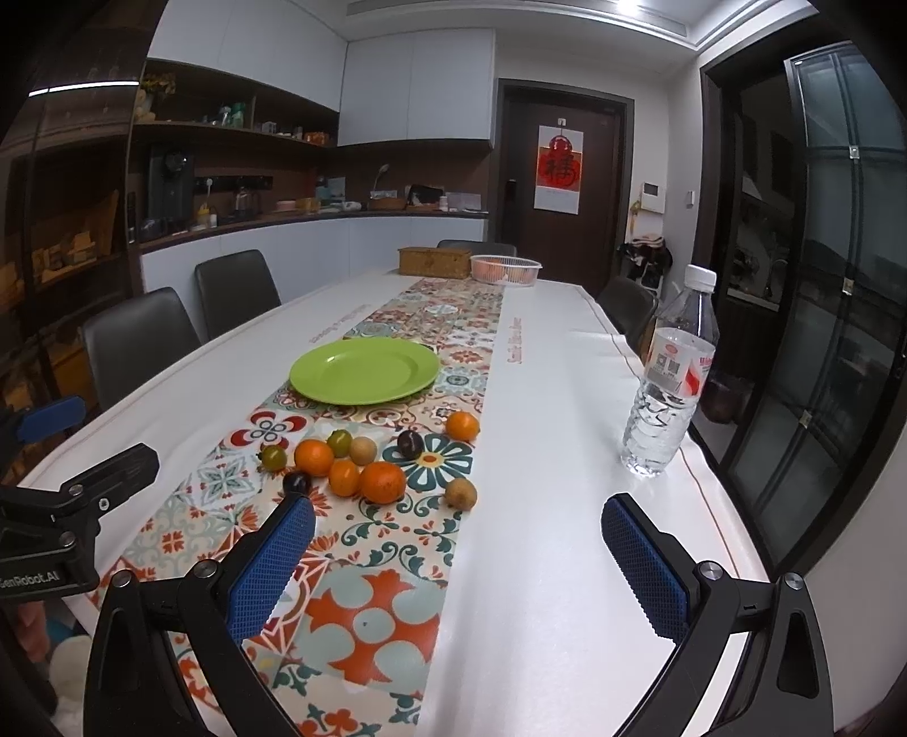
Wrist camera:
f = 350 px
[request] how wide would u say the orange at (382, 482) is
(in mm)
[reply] 39 mm
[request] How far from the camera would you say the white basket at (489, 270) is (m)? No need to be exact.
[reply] 1.13 m
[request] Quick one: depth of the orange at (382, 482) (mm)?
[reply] 278 mm
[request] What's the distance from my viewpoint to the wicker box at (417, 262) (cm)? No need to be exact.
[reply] 120 cm
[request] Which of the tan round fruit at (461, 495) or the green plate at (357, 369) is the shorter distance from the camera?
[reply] the tan round fruit
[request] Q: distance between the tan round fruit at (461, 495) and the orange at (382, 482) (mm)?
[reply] 66 mm
